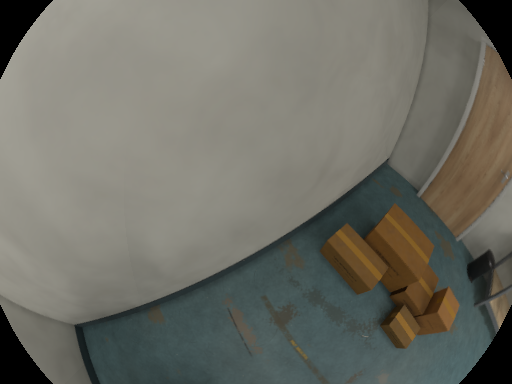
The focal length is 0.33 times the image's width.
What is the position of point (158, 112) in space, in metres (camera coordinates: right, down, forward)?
(-0.203, -0.166, 0.283)

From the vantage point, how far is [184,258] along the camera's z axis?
2.250 feet

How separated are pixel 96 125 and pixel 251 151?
0.422 metres

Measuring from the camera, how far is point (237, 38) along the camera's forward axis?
9.95 inches

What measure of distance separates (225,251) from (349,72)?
3.314ft

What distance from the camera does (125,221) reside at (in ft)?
1.292

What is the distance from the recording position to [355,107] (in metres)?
0.628

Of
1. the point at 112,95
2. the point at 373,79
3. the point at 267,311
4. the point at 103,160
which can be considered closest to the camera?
the point at 112,95

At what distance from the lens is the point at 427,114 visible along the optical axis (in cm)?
99.0

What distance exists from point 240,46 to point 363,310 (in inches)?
58.48

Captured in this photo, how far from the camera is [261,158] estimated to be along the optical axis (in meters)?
0.542

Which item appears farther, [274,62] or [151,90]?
[274,62]

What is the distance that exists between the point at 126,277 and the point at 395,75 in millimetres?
1885

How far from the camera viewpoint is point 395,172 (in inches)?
65.92

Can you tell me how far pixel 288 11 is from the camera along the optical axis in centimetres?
23.5

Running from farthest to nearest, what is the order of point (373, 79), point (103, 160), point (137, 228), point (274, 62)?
1. point (373, 79)
2. point (137, 228)
3. point (274, 62)
4. point (103, 160)

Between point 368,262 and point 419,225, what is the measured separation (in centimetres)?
104.1

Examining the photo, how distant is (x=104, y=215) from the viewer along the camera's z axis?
13.26 inches

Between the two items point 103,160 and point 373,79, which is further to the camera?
point 373,79

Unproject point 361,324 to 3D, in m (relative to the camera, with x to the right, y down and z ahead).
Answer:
(0.721, 0.905, 0.734)

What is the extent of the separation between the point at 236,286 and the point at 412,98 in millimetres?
2464

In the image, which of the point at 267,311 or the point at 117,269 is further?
the point at 267,311

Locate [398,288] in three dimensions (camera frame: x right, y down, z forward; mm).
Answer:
(1013, 686, 748)
